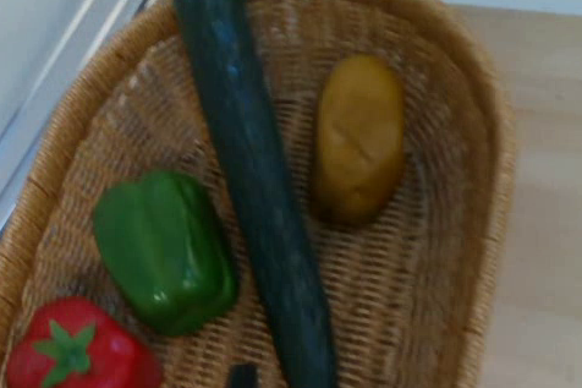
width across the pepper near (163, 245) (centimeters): 6.5
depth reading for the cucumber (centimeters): 39.7
